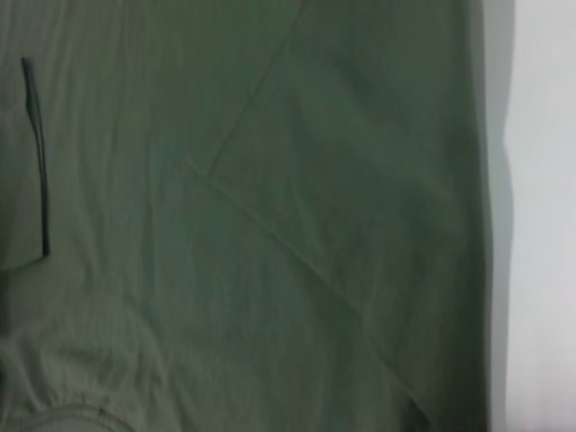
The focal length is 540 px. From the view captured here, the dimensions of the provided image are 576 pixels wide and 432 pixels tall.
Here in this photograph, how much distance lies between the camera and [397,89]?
0.231 meters

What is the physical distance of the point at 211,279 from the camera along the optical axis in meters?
0.291

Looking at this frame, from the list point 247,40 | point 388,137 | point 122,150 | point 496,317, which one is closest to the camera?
point 496,317

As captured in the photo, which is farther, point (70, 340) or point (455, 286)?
point (70, 340)

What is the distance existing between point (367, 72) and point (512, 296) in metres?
0.113

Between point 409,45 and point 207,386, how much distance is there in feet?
0.626

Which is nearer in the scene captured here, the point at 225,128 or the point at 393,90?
the point at 393,90

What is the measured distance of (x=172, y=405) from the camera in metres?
0.297

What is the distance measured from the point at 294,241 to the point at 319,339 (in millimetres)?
47

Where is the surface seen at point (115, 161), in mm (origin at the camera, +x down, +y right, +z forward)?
(-37, -119, 367)

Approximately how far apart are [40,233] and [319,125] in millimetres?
268

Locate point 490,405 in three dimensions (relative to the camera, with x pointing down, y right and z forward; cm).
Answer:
(6.8, 7.1, 19.8)

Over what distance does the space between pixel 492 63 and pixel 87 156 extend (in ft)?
0.945

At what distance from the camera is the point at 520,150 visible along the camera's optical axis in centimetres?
20.0

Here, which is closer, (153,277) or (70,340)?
(153,277)

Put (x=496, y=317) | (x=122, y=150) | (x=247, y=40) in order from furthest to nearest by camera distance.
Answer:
(x=122, y=150) → (x=247, y=40) → (x=496, y=317)

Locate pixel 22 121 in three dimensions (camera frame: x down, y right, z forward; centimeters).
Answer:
(-8.1, -22.6, 46.2)

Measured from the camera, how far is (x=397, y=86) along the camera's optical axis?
23.1 centimetres

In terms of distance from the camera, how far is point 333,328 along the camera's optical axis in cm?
23.7

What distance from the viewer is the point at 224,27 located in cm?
31.1

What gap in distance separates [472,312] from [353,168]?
79mm

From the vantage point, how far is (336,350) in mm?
235

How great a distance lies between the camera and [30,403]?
0.393m
